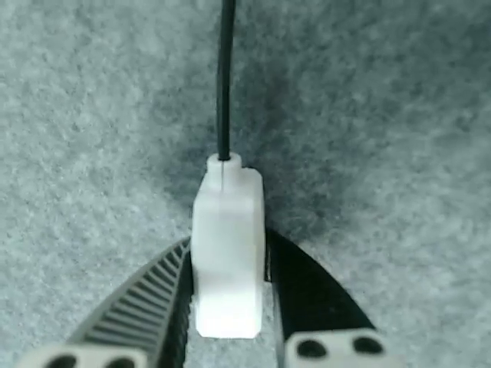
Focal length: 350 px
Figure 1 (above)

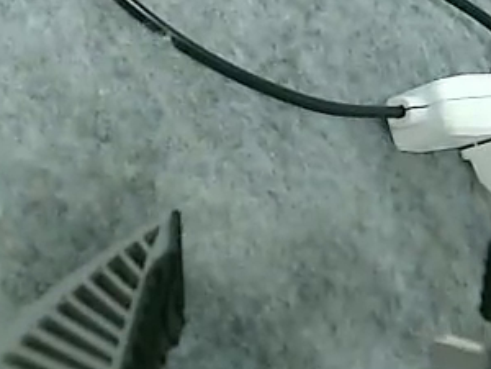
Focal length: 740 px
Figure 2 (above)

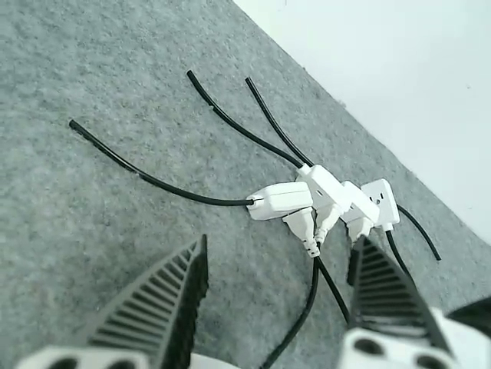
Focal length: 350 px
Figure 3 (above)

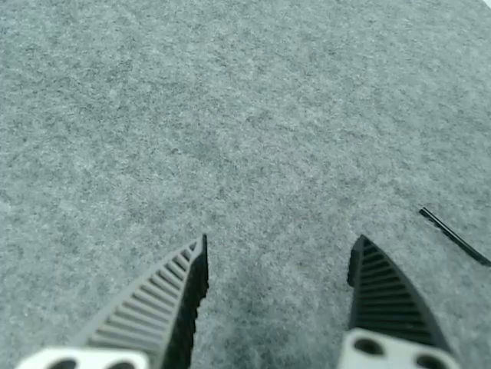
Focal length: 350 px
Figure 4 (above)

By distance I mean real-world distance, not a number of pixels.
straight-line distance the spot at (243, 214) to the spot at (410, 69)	0.197m
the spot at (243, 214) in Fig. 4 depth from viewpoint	0.197m
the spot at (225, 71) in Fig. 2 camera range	0.215m
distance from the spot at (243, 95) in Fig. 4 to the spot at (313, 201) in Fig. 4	0.091m
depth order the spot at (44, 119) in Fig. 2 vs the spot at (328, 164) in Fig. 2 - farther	The spot at (328, 164) in Fig. 2
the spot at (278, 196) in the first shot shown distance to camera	0.118m
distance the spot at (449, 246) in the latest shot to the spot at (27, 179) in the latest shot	0.242m
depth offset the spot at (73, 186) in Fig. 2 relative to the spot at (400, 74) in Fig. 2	-0.087m
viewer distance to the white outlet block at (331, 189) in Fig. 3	0.306m
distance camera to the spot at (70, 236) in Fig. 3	0.173m
